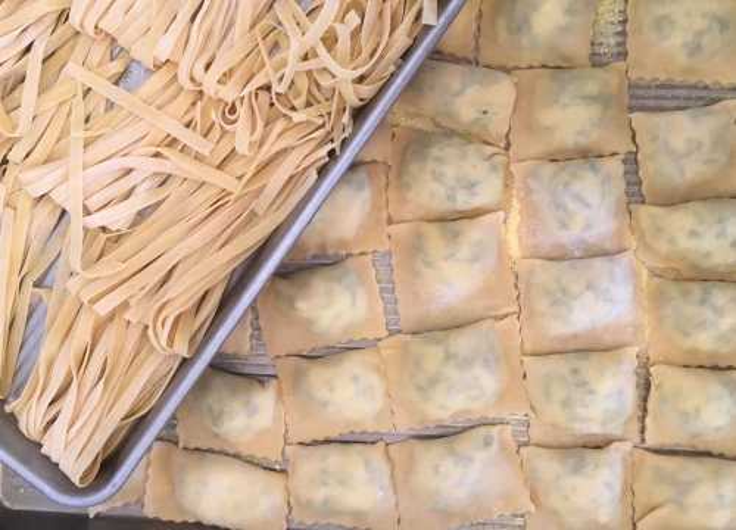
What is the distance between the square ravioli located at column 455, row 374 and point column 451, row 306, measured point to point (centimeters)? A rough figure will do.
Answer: 3 cm
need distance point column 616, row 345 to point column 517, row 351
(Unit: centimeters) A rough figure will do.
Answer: 4 cm
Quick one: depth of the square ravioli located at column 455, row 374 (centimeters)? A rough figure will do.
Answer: 58 cm
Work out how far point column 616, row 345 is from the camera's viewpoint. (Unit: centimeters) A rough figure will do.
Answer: 58 cm
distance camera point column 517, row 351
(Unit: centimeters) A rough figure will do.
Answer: 59 cm
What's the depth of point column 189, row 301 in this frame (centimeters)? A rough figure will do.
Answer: 53 cm
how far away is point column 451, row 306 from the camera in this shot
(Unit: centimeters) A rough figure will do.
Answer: 59 cm
